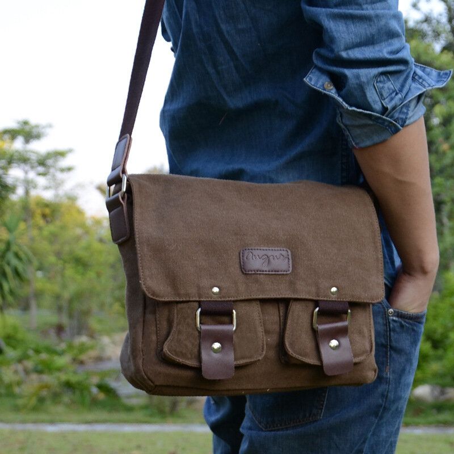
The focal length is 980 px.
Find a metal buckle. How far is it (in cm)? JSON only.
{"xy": [198, 319], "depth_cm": 120.6}
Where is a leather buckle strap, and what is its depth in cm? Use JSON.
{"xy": [119, 193], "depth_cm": 122.7}
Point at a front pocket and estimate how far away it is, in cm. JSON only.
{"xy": [189, 333], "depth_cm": 119.9}
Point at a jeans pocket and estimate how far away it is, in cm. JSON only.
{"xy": [287, 408], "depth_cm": 128.6}
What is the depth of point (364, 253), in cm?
127.6
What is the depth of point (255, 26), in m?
1.25
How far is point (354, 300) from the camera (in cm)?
124.8
